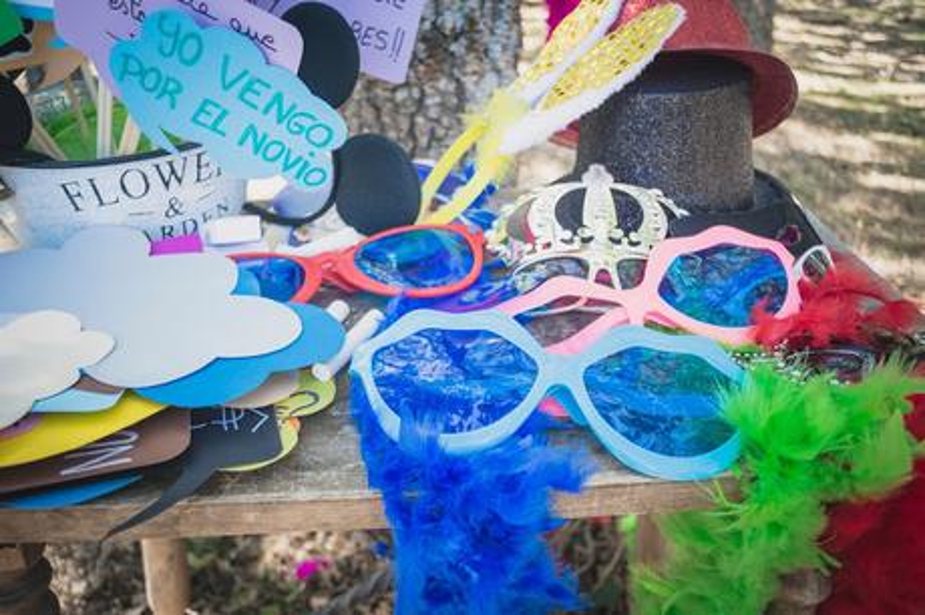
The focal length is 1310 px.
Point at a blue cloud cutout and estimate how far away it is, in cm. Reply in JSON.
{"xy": [226, 101], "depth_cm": 100.8}
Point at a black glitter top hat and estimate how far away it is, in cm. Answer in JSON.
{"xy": [692, 149], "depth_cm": 107.8}
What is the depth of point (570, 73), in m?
1.069
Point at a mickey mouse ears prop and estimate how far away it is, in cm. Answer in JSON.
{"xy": [377, 185], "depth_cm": 109.5}
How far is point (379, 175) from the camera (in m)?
1.098
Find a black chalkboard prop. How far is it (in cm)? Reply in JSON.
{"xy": [216, 453], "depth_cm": 85.4}
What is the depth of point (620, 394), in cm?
90.8
